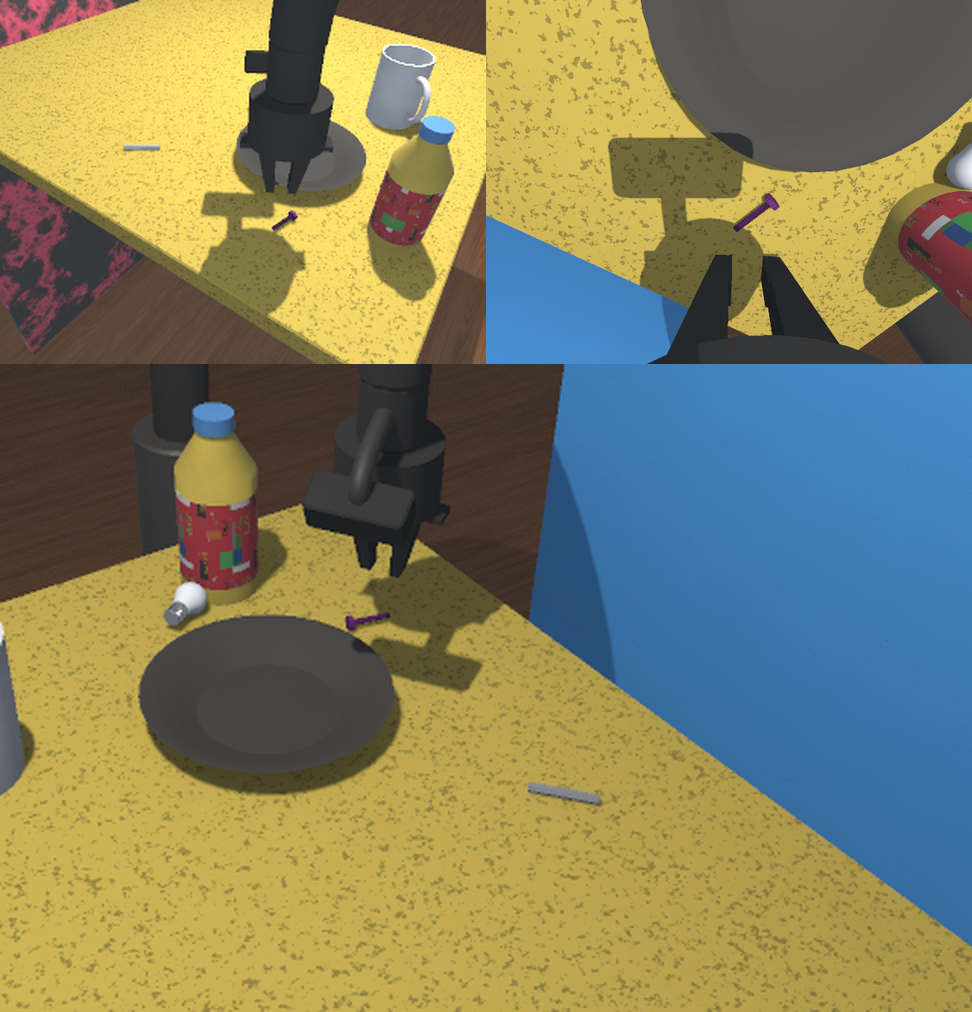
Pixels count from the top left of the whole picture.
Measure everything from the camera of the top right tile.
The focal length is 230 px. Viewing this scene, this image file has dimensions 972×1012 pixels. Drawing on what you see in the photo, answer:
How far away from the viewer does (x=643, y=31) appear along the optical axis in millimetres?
126

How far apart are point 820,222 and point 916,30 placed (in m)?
0.125

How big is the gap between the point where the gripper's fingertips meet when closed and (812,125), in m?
0.088

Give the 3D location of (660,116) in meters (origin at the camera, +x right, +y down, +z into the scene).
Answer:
(-0.042, -0.040, 0.143)

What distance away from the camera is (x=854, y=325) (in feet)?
0.708

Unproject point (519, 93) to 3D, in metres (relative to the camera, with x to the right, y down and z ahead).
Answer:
(-0.124, -0.052, 0.137)

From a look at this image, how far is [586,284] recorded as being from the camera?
1.467ft

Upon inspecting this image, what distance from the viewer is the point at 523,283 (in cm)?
39.0

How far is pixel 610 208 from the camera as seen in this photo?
0.550 ft

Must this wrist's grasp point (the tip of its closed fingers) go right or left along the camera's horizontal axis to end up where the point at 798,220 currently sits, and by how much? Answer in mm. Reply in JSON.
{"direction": "right", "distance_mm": 42}

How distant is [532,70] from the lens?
133 millimetres

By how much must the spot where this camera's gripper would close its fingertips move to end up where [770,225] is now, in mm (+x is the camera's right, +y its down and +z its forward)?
(23, -11, 56)

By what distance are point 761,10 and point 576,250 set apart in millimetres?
206

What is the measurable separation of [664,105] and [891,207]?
17.2 centimetres

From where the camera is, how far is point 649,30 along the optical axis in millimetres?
107

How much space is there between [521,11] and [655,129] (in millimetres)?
88

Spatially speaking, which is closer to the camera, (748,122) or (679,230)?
(748,122)

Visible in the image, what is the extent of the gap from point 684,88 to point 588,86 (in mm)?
64

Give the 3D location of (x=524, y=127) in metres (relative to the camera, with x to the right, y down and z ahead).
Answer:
(-0.128, -0.034, 0.145)

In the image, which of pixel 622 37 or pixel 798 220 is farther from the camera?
pixel 798 220

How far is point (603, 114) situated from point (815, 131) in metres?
0.128

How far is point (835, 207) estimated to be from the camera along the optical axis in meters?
0.168

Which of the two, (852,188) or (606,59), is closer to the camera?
(606,59)

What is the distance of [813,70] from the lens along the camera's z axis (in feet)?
0.426
